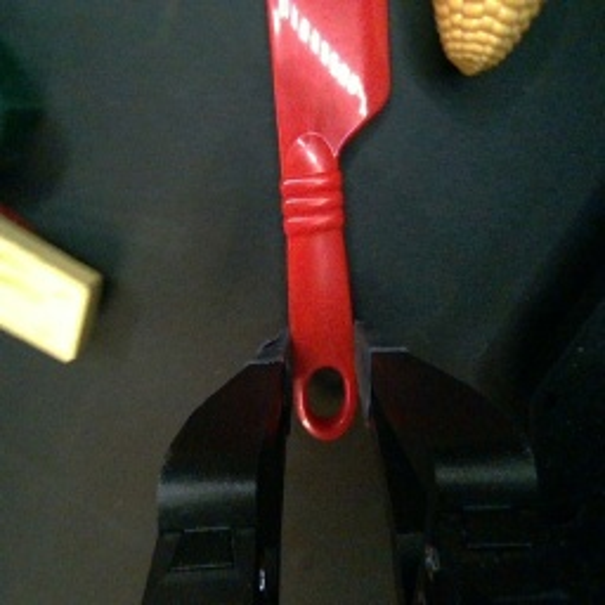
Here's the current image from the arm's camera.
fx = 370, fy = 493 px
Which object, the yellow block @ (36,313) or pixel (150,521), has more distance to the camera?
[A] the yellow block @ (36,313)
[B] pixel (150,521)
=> [B] pixel (150,521)
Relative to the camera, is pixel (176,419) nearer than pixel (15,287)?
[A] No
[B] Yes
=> [A] No
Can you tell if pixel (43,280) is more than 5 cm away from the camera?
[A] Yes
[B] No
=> [A] Yes
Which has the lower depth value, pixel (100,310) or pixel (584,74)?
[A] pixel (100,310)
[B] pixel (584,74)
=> [B] pixel (584,74)
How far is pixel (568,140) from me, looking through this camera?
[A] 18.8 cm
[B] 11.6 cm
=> [B] 11.6 cm
